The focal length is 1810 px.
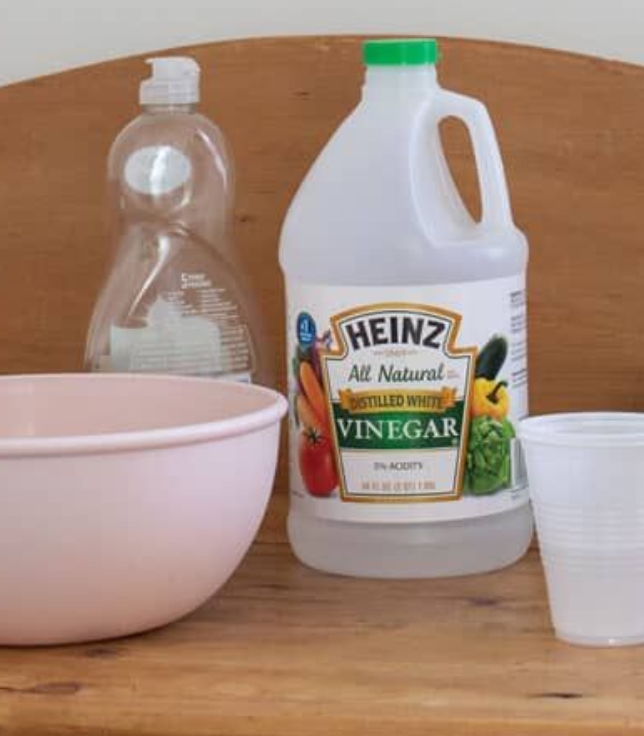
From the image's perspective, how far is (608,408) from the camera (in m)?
1.17

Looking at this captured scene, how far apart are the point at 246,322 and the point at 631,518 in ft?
1.14

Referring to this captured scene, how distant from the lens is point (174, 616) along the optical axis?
35.2 inches

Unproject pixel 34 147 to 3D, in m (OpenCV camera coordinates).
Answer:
(-0.19, -0.15, 1.21)

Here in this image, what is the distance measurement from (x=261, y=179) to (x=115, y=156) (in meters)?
0.10

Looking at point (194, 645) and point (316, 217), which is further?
point (316, 217)

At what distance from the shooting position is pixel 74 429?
1049 mm

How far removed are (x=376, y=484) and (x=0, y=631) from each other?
227 mm

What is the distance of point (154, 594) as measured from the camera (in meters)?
0.87

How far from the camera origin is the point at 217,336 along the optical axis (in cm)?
110

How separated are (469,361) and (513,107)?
0.82ft

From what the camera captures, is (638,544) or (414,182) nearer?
(638,544)

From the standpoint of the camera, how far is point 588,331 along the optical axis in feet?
3.82

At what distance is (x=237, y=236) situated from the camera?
1.19 metres

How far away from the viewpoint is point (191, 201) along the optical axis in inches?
45.3

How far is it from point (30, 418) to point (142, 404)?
71 mm

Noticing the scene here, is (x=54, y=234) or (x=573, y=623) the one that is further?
(x=54, y=234)

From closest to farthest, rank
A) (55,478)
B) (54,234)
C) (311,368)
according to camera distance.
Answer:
1. (55,478)
2. (311,368)
3. (54,234)

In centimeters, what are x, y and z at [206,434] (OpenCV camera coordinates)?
(-5, 3, 85)

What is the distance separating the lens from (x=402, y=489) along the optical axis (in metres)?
0.98

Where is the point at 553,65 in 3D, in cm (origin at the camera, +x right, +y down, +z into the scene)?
(15, -19, 115)

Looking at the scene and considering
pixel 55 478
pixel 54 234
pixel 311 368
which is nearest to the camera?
pixel 55 478

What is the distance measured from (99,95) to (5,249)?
122 millimetres
